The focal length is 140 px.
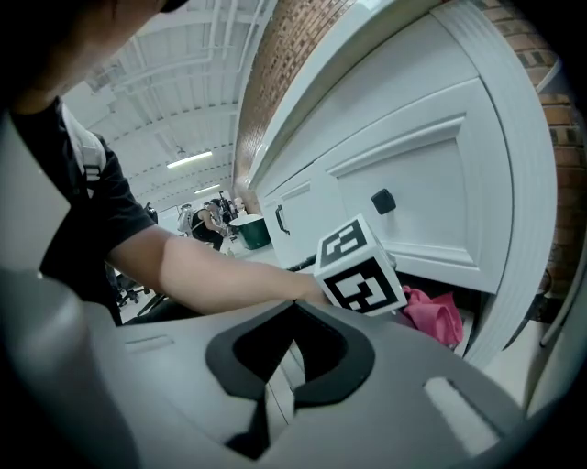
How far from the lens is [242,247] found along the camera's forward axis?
9.956 ft

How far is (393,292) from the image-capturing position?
0.321 ft

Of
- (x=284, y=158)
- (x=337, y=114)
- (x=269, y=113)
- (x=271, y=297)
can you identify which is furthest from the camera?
(x=269, y=113)

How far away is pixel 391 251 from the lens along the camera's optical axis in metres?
0.193

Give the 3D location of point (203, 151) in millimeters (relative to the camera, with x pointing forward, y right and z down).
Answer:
(3420, -2793, -2531)

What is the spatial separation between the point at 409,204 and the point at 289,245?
0.524 meters

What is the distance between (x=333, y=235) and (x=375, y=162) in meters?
0.124

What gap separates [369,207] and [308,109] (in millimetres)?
219

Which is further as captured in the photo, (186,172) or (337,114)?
(186,172)

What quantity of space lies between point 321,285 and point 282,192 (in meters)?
0.415

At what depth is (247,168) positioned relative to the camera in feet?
9.272

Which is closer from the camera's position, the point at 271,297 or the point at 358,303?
the point at 358,303

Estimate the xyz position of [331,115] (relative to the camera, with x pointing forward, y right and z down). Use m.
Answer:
(0.190, 0.063, -0.202)

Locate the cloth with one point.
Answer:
(437,316)

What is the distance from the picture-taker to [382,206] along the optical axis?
0.555 feet

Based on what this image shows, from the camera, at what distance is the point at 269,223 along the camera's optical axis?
0.804 m

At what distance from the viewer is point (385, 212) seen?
17.1cm

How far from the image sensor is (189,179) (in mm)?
4550
